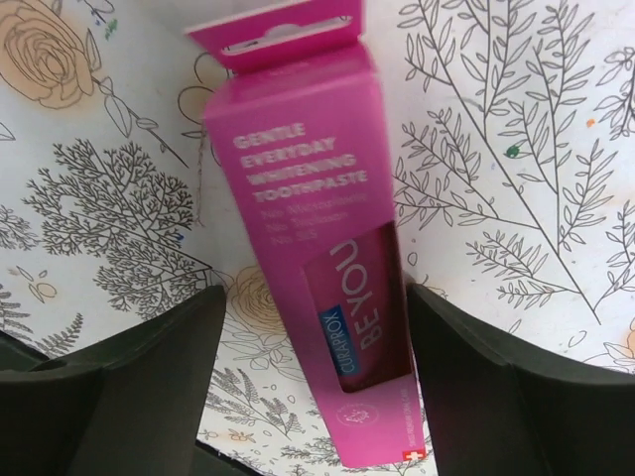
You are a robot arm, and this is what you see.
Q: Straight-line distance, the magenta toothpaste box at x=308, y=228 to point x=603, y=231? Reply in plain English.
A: About 0.109m.
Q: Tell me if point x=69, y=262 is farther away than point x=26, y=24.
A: Yes.
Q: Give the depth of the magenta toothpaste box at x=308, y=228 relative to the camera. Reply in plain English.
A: Somewhere near 0.093m.
